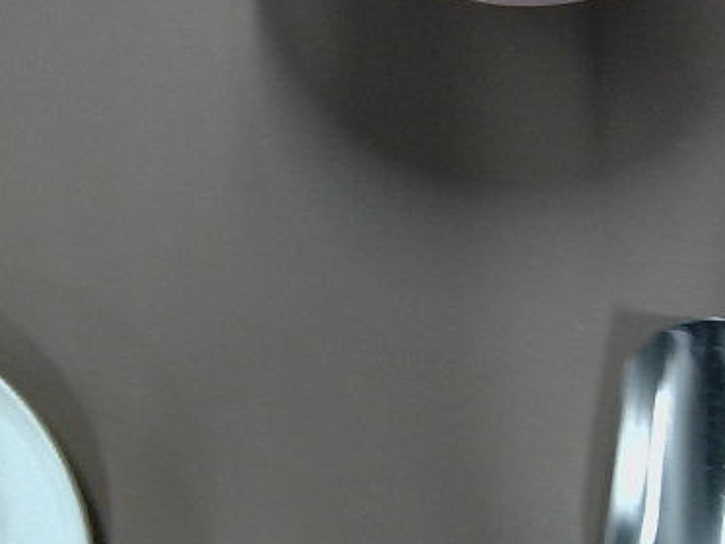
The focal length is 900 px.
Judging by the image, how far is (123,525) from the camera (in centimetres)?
36.1

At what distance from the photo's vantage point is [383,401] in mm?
344

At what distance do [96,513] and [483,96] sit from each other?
22.2 cm

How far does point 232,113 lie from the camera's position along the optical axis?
0.356m

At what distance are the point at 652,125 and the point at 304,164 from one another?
0.436 feet

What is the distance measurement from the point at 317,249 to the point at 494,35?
106 millimetres

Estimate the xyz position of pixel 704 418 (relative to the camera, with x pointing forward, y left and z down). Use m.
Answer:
(0.305, -0.120, 0.051)

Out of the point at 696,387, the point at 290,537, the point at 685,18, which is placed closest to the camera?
the point at 696,387

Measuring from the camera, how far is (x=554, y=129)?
0.336 metres

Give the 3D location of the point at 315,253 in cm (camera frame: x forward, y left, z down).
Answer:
(35.0, 1.8, -0.7)

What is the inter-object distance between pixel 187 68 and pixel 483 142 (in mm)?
119

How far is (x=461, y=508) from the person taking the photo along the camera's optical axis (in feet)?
1.110

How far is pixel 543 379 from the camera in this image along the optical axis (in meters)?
0.334

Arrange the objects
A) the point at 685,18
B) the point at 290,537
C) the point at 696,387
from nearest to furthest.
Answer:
the point at 696,387
the point at 685,18
the point at 290,537

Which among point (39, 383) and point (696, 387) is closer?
point (696, 387)

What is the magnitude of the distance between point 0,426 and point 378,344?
14.9cm

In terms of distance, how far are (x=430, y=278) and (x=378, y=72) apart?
8.2cm

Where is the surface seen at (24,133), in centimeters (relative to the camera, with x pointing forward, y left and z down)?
(37.0, 13.3, -5.5)

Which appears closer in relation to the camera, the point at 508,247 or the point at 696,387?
the point at 696,387

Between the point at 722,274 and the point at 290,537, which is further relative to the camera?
the point at 290,537

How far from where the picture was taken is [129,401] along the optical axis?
1.185 feet

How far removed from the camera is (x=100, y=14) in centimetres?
36.5

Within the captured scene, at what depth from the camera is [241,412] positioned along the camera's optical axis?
0.353m
